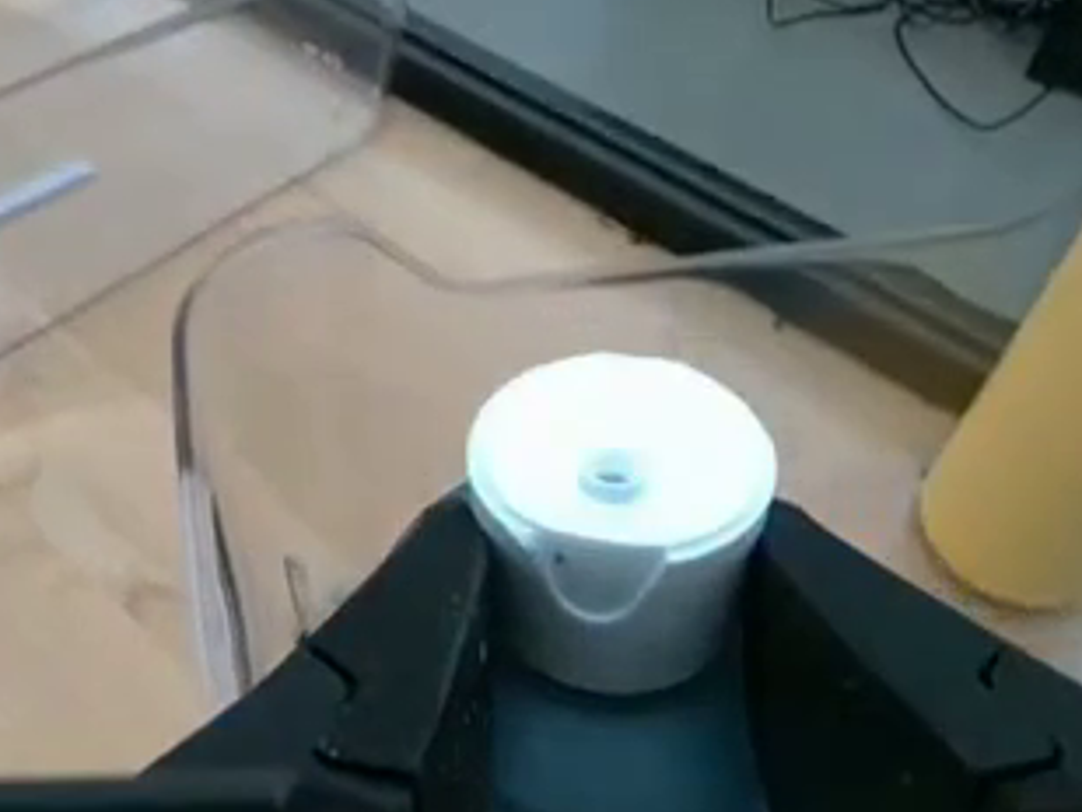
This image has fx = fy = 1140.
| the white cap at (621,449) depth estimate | 3.9 inches |
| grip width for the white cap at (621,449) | 1.0 inches |
